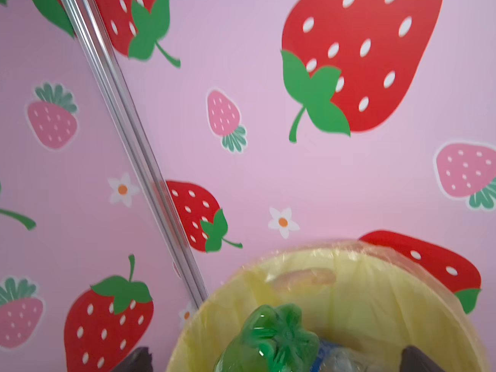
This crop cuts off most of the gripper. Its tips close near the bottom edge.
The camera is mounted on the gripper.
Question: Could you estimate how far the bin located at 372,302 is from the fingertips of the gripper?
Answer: 270 millimeters

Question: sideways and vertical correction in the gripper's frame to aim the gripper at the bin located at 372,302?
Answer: right: 127 millimeters, down: 152 millimeters

